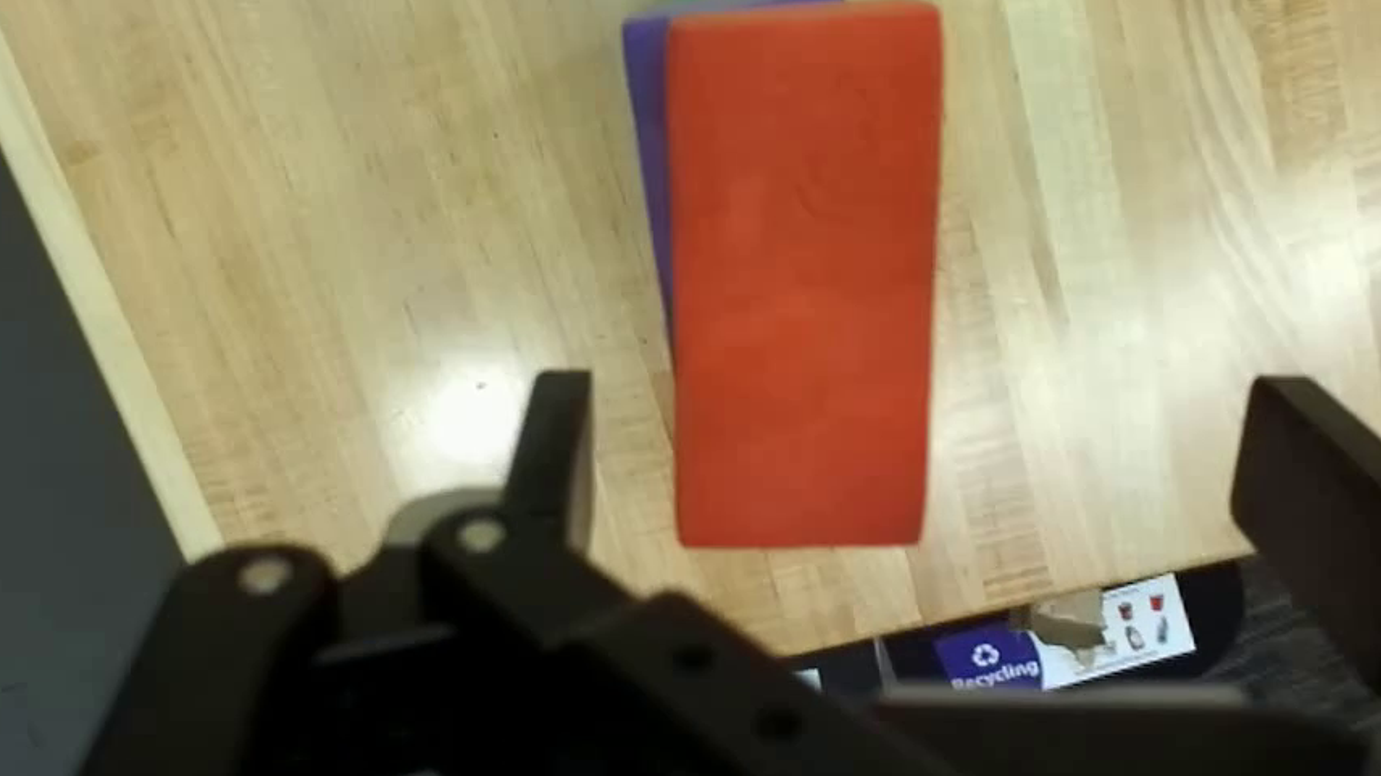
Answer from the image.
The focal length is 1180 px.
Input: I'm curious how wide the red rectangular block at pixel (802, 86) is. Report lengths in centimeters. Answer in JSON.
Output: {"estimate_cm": 3.4}
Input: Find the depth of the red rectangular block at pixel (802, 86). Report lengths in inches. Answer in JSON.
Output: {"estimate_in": 6.0}
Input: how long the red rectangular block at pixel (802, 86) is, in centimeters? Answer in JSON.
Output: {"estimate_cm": 7.5}
